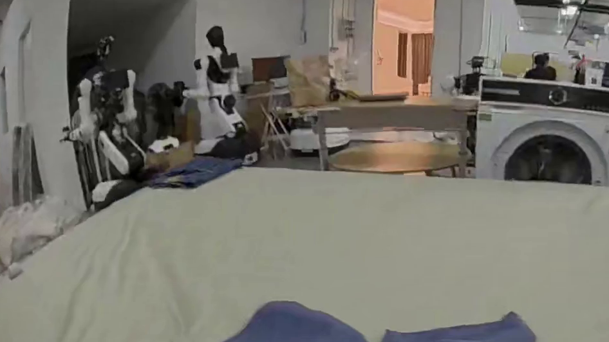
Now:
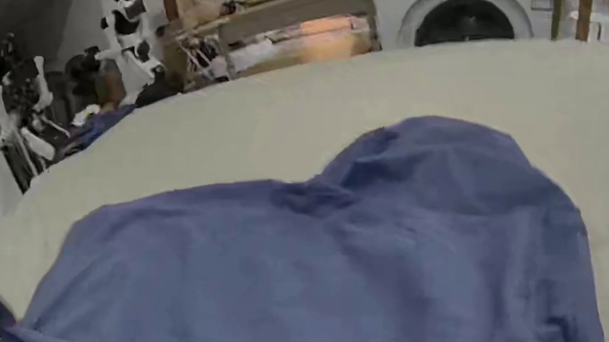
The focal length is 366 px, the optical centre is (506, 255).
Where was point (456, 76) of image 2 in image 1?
[568, 222]
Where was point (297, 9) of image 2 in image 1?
[401, 115]
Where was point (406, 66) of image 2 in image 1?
[521, 203]
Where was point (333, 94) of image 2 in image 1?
[467, 219]
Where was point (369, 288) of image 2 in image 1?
out of view
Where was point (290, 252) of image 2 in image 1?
out of view
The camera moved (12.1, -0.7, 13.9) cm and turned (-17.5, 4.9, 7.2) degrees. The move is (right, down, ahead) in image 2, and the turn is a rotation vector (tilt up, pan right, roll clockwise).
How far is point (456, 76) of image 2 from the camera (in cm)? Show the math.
In image 1: (568, 222)
Lens distortion: too large to triangulate
Depth ≈ 54.3 cm
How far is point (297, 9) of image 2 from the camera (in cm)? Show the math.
In image 1: (401, 115)
Lens distortion: too large to triangulate
Depth ≈ 101.0 cm
